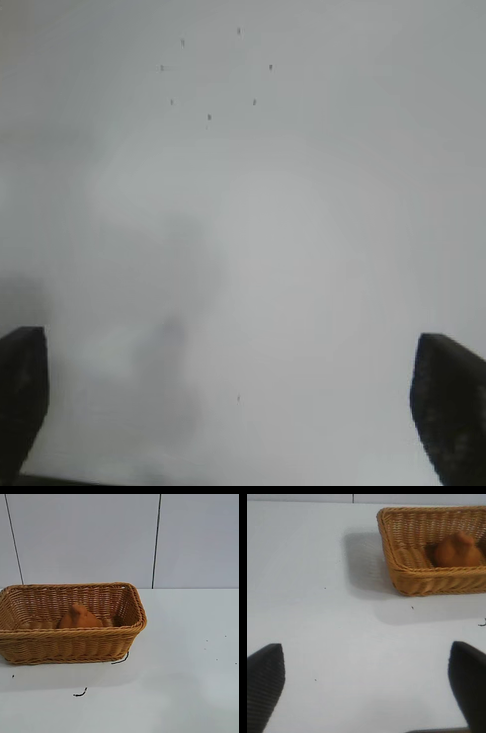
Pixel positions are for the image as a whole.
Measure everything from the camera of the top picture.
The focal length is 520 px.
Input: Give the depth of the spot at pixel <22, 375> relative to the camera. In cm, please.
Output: 10.6cm
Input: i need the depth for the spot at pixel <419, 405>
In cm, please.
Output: 12.1cm
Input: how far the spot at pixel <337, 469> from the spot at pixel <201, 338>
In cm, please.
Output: 10.9cm
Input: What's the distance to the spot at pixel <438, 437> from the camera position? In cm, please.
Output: 11.2cm
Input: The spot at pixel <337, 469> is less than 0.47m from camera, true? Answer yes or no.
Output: yes
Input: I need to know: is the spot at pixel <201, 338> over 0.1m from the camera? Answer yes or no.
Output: yes
